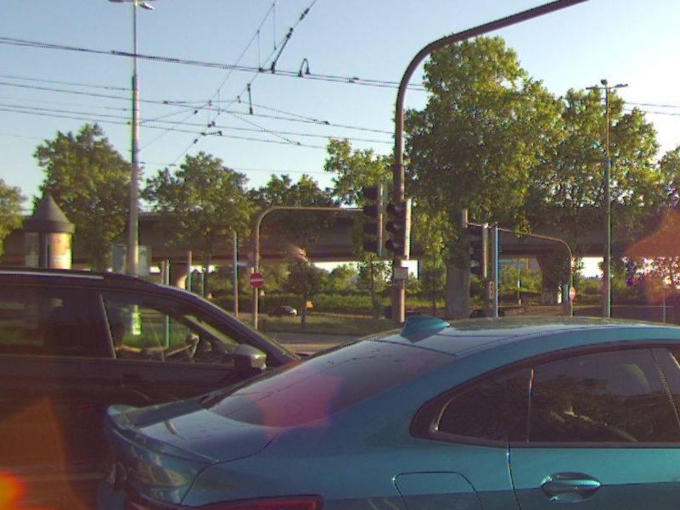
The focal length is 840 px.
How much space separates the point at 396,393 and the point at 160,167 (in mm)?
79551

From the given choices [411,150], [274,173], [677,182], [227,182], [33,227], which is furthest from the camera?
[227,182]

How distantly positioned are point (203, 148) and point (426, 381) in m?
78.7

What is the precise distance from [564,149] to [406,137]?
10.2 m

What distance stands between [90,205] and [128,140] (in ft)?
128

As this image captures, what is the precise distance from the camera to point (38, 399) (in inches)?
203

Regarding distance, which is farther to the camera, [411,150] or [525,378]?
[411,150]

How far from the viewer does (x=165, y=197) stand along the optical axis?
84742mm

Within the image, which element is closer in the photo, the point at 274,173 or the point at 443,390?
the point at 443,390

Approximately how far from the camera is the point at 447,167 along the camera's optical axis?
158ft

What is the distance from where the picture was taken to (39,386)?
5121 mm

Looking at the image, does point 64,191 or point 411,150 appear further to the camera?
point 64,191

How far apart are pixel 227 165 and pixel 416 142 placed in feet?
109

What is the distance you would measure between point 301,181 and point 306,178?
389 millimetres

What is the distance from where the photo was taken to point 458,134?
4692cm

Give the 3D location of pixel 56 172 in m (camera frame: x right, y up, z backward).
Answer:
(-21.91, 6.19, -74.66)

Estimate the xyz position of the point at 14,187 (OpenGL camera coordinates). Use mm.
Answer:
(-28889, 5721, -86392)

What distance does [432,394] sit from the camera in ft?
8.96

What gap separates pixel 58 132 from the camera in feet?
243

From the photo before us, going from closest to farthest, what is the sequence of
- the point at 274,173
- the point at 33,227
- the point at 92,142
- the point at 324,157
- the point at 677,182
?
1. the point at 33,227
2. the point at 324,157
3. the point at 274,173
4. the point at 677,182
5. the point at 92,142

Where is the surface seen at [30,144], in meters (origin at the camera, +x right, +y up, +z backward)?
(-23.38, 8.08, -73.40)

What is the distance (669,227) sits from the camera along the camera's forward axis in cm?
7438

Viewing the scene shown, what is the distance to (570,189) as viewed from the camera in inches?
2097
